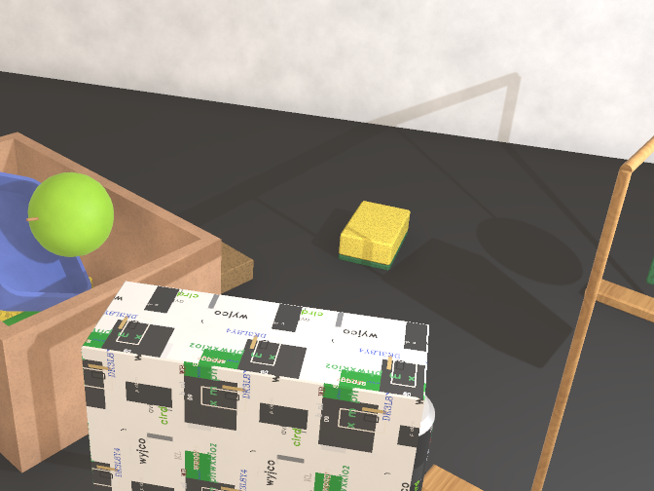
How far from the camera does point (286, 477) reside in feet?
1.36

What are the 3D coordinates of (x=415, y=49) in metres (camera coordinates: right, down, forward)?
(0.125, -0.279, 1.188)

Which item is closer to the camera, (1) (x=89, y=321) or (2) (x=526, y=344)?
(1) (x=89, y=321)

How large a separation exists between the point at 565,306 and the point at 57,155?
52.8 cm

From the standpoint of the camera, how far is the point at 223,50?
4.090 ft

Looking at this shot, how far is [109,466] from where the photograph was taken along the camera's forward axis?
1.411ft

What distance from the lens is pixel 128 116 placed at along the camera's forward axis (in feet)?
3.98

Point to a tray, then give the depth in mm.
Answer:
[7,242], 696 mm

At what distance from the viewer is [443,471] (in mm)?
623

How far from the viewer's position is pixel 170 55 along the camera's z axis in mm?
1268

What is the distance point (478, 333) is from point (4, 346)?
44.1 cm

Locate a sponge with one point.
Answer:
(374,235)

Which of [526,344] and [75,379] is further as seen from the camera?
[526,344]

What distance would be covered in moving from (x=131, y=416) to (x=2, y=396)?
211mm

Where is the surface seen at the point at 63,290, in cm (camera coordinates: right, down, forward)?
(-23.0, 4.0, 71.7)

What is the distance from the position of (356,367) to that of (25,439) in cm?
31.4

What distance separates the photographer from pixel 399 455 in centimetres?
39.8

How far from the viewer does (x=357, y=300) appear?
0.83 meters
